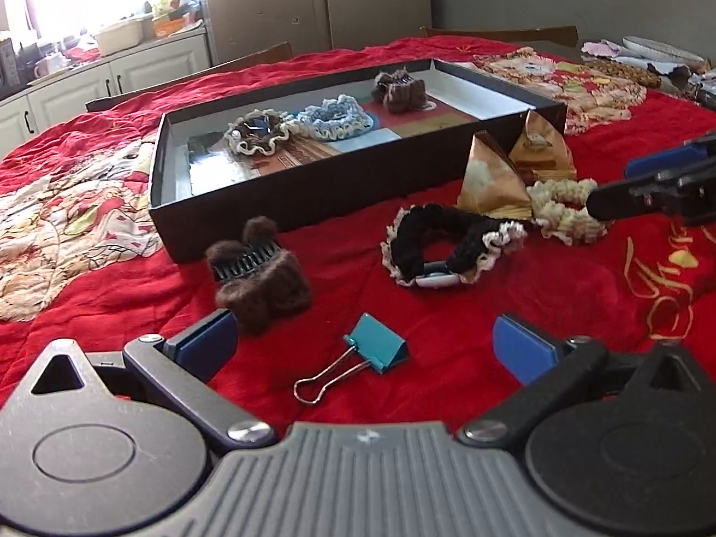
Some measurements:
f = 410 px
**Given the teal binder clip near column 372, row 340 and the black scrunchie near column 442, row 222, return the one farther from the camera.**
the black scrunchie

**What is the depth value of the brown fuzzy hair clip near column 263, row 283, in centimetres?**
17.7 centimetres

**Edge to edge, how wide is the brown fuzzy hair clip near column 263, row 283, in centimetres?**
4.2 centimetres

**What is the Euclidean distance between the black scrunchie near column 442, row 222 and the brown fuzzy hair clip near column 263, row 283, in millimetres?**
102 millimetres

